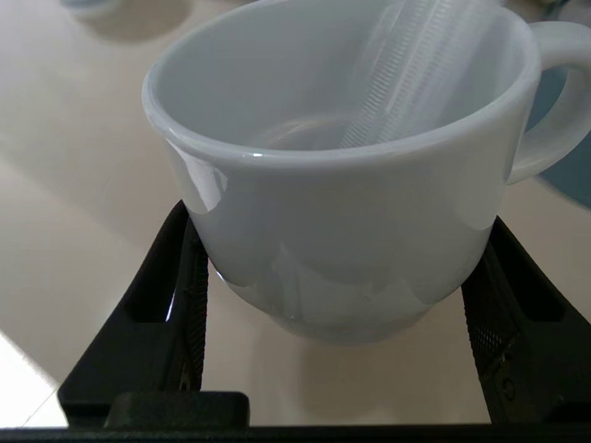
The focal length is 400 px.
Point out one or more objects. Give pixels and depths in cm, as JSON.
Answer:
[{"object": "cup", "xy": [333, 202], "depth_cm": 6.2}]

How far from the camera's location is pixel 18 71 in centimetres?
30.8

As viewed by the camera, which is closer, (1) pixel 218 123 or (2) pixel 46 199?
(1) pixel 218 123

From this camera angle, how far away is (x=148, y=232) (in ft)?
0.69

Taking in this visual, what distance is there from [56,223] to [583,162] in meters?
0.27

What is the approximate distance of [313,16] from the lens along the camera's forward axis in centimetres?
11.0

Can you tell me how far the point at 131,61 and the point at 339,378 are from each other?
270mm

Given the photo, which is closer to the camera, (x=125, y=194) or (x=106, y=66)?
(x=125, y=194)

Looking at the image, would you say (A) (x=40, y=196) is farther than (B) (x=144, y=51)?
No

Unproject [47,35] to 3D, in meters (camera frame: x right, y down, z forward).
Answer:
(-0.207, -0.155, 0.335)

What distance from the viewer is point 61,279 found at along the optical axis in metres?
0.20

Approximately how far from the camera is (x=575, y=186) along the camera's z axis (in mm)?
189

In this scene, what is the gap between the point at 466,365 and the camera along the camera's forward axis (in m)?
0.16

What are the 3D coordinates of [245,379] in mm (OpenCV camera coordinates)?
(-21, 65, 164)

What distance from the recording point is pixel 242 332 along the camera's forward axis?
0.17 metres

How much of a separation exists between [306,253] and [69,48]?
340 mm

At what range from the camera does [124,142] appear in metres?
0.25

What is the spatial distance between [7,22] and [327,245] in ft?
1.39
